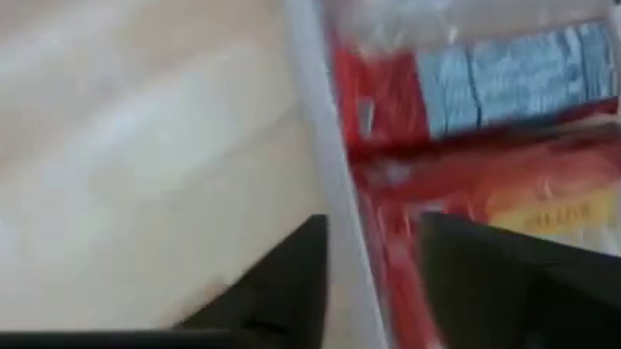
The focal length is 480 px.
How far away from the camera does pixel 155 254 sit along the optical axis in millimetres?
214

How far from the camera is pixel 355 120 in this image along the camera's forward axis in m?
0.20

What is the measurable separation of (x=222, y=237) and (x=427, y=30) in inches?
5.18

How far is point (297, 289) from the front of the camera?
7.1cm

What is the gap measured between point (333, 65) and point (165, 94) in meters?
0.08

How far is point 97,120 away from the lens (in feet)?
0.69

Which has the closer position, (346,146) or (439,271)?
(439,271)

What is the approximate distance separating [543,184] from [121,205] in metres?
0.18

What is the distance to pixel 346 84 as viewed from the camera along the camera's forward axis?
0.20 m

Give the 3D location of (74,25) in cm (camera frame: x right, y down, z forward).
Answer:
(-10.3, -6.5, 20.8)

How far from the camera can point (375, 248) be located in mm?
182

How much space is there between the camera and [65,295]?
20.3 cm

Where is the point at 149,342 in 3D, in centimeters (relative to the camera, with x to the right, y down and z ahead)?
(-1.3, 1.3, 3.8)

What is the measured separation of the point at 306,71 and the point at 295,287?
0.18 metres

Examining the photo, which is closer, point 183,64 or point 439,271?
point 439,271

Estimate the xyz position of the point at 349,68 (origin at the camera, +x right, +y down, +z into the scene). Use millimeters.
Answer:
(17, -45, 198)

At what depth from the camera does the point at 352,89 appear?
0.20 metres

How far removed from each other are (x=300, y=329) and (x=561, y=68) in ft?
0.66

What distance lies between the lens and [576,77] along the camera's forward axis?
0.22 m

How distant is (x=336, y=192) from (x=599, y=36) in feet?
0.49
